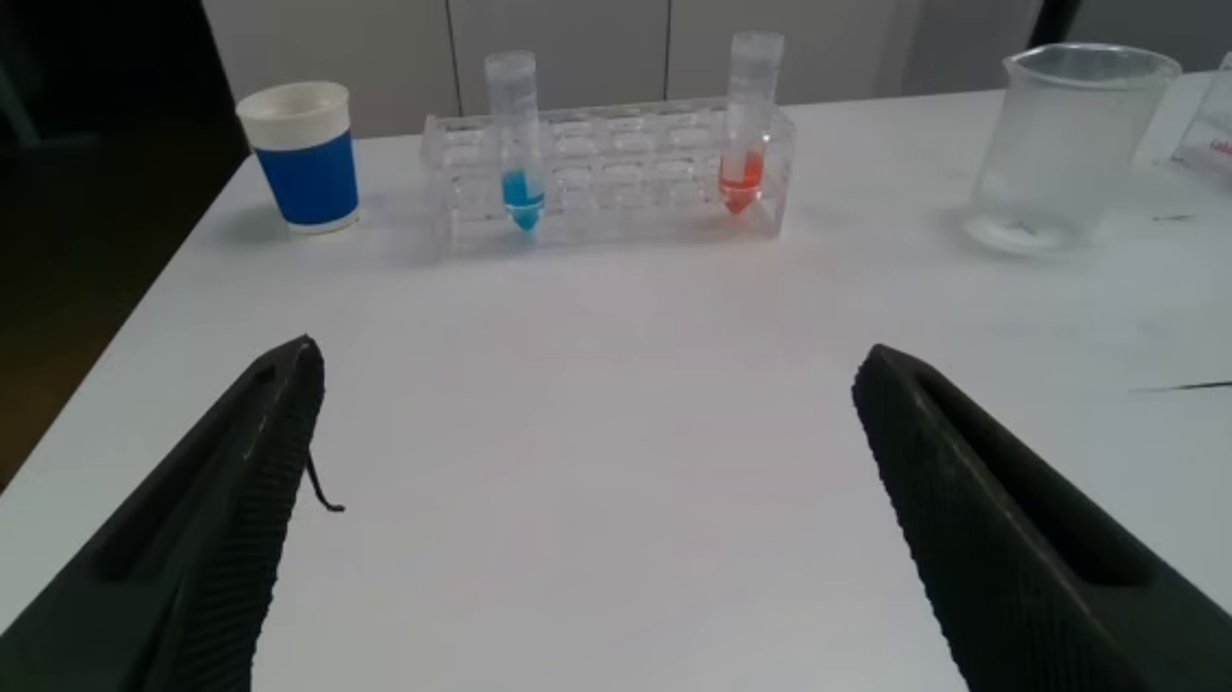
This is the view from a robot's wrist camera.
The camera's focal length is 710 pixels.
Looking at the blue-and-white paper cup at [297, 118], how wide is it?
Close to 2.5 in.
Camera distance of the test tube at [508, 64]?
Somewhere near 17.4 in.
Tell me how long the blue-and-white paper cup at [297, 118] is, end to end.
I make the blue-and-white paper cup at [297, 118] about 4.2 in.
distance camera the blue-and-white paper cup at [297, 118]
It's about 18.4 in away.
